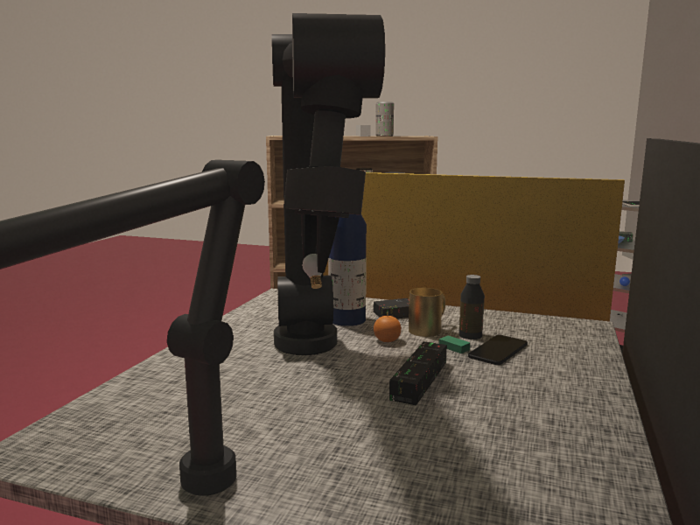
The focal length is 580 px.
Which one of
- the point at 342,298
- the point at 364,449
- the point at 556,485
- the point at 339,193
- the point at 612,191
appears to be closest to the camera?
the point at 339,193

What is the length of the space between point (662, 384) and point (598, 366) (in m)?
0.197

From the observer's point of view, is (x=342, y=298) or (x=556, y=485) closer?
(x=556, y=485)

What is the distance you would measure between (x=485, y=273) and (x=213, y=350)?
3.528 feet

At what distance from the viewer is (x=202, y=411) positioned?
2.350ft

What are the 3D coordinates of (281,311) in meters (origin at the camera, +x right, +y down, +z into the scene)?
(-0.137, 0.097, 1.167)

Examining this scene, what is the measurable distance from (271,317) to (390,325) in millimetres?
336

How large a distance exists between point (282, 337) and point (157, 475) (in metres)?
0.450

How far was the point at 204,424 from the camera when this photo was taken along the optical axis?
720mm

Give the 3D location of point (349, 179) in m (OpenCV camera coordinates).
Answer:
(-0.001, -0.099, 0.702)

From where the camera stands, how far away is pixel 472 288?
1.253 metres

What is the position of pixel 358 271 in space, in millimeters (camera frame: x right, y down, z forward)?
(19, 21, 1332)

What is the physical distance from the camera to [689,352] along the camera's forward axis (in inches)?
30.96

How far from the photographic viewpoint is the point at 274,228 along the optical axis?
2253mm

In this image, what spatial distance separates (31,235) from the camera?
529mm

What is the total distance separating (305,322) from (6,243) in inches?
28.45

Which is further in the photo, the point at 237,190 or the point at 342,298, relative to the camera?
the point at 342,298

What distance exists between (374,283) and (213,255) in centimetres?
105.9

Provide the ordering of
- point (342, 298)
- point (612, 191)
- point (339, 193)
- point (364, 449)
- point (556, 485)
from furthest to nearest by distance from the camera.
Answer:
1. point (612, 191)
2. point (342, 298)
3. point (364, 449)
4. point (556, 485)
5. point (339, 193)

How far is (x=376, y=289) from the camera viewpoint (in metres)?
1.738

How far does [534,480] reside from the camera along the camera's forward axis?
0.762 meters

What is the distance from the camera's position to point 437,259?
1.658m

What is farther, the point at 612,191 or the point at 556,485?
the point at 612,191
